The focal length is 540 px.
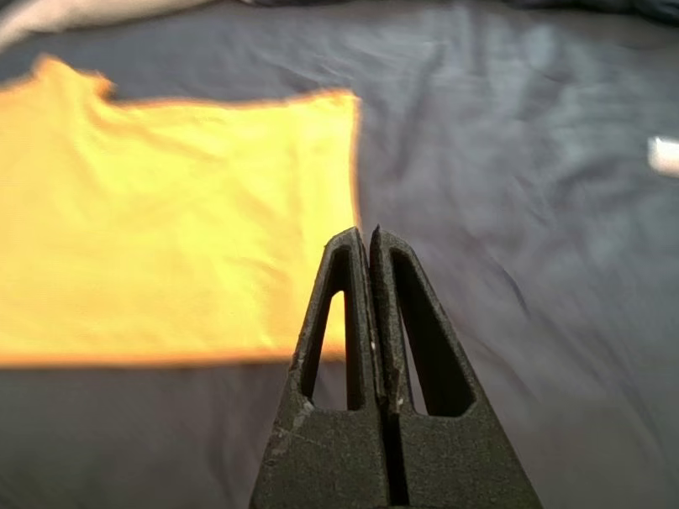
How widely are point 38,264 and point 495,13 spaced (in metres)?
0.77

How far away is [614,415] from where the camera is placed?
353 mm

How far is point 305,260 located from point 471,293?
0.14 meters

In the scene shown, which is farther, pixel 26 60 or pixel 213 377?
pixel 26 60

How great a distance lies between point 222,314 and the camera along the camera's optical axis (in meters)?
0.43

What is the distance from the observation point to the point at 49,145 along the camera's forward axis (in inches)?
25.40

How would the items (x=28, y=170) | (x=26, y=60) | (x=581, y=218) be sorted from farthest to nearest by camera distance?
(x=26, y=60)
(x=28, y=170)
(x=581, y=218)

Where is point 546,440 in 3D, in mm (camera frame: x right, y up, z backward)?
(133, -120, -350)

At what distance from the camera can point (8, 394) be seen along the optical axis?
0.42m

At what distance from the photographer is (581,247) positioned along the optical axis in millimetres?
455

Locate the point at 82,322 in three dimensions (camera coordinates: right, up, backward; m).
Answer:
(-0.214, -0.056, -0.442)

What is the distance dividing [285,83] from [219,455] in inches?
20.65

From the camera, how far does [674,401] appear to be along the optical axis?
0.35 meters

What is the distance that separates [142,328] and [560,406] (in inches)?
12.40

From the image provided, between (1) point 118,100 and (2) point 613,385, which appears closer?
(2) point 613,385

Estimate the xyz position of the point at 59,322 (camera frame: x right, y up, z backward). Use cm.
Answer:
(-23.6, -5.8, -44.4)

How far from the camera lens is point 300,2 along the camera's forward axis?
0.97m

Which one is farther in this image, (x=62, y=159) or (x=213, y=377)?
(x=62, y=159)

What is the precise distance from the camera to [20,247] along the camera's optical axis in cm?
52.6

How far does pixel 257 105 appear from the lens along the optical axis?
0.70m

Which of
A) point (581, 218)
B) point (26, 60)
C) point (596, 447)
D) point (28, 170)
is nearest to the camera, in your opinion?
point (596, 447)

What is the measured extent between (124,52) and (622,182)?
28.59 inches

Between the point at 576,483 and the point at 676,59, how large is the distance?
25.96 inches
